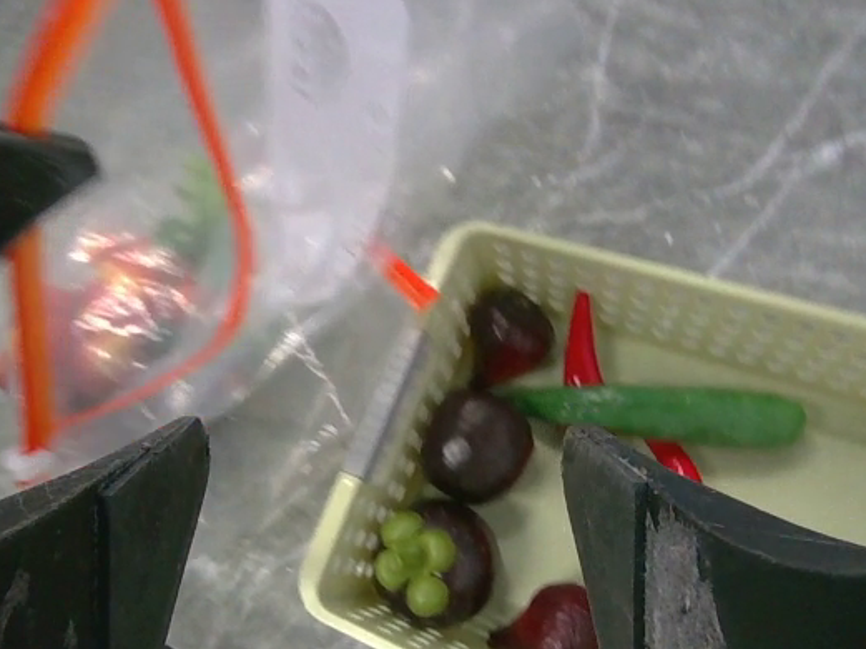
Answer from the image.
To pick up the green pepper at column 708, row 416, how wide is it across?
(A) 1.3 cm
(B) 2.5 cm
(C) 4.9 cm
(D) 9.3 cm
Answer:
(B) 2.5 cm
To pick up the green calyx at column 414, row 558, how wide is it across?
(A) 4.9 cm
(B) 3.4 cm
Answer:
(B) 3.4 cm
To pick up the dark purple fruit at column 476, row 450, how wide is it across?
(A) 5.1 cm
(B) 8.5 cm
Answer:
(A) 5.1 cm
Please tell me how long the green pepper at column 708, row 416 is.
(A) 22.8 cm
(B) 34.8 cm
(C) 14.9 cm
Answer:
(C) 14.9 cm
